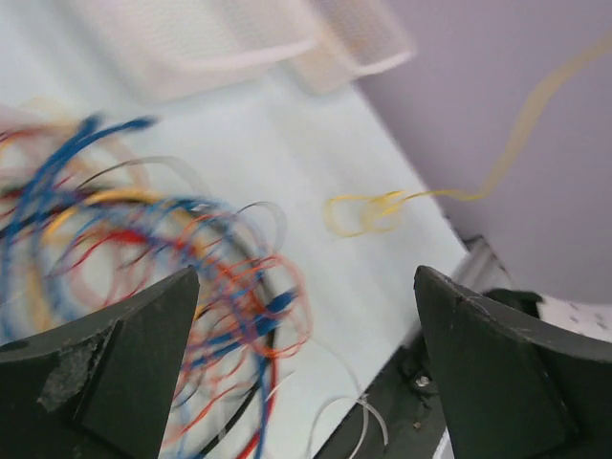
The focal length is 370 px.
estimated depth of the point at [513, 181]: 694 mm
depth to the point at [300, 107]: 597 mm
range to the point at [485, 182]: 724 mm
the point at [281, 80] camera range: 598 mm
real distance the point at [28, 404] to the point at [463, 249]: 736 mm
camera depth of the point at [28, 404]: 60 mm
straight-line distance the point at [300, 107] to the point at [513, 181]: 421 mm
depth at the point at [463, 249]: 713 mm
